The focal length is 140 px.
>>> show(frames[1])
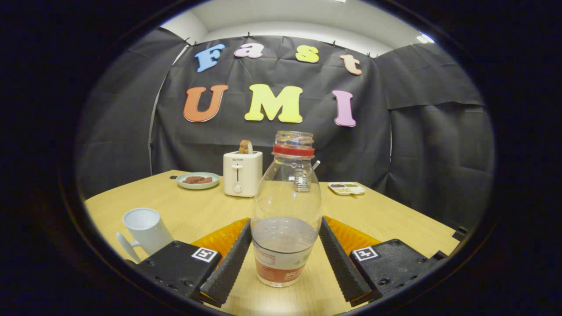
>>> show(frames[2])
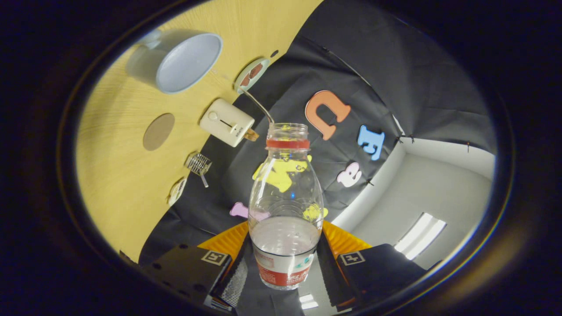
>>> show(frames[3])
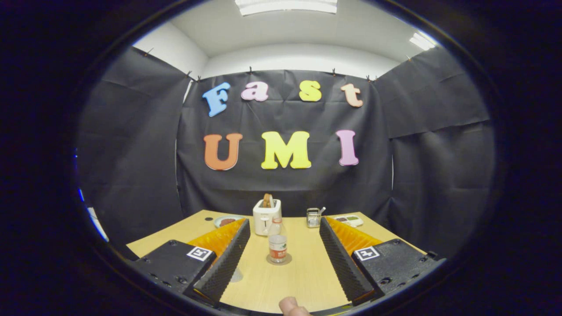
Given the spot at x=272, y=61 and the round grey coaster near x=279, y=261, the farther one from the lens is the spot at x=272, y=61.
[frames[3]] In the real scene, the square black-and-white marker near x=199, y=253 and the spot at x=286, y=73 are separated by 1.436 metres, point to point.
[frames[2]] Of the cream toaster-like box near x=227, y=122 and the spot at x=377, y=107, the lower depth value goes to the cream toaster-like box near x=227, y=122.
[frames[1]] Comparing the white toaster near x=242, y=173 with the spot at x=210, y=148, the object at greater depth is the spot at x=210, y=148.
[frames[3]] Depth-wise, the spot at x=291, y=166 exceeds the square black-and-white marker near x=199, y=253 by 0.930 metres.
